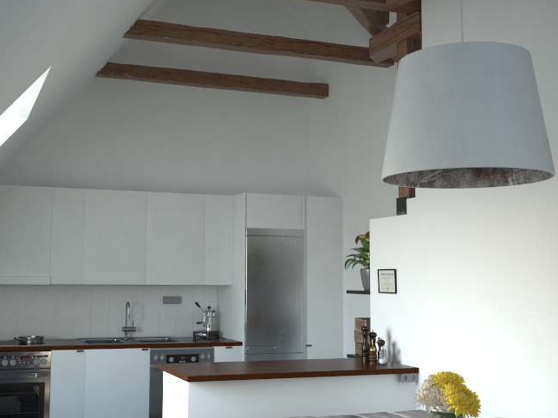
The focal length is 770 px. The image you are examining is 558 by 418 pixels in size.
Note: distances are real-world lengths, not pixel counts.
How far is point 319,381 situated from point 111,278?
2812 millimetres

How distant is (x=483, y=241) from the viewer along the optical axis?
484 centimetres

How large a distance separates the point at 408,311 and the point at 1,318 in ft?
13.0

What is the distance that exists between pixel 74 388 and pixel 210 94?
3.39 metres

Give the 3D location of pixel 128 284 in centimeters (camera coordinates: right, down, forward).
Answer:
(-144, 72, 729)

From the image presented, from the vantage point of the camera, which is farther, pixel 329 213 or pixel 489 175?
pixel 329 213

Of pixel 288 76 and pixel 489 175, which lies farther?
pixel 288 76

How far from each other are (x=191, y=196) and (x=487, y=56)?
4.89 meters

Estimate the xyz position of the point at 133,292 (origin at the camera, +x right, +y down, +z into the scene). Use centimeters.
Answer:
(-148, 85, 776)

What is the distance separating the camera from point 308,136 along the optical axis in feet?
28.5

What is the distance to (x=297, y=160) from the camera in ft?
28.3

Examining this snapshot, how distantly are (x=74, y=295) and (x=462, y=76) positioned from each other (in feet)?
17.9

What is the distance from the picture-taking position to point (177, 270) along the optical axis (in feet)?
24.6

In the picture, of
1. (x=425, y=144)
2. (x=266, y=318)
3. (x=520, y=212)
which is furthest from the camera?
(x=266, y=318)

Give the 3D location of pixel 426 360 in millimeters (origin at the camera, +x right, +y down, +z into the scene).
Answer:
(1010, 1040, 5350)

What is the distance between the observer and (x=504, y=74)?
3.03 meters

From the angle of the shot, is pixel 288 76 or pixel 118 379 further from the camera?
pixel 288 76

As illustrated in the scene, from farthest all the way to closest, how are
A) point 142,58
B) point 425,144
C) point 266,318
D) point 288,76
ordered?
1. point 288,76
2. point 142,58
3. point 266,318
4. point 425,144

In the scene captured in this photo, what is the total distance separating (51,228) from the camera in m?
7.06

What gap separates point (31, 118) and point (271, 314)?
3188 mm

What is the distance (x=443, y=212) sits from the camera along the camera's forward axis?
206 inches

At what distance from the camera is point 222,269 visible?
7.67m

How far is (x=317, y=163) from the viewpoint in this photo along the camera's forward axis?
8521mm
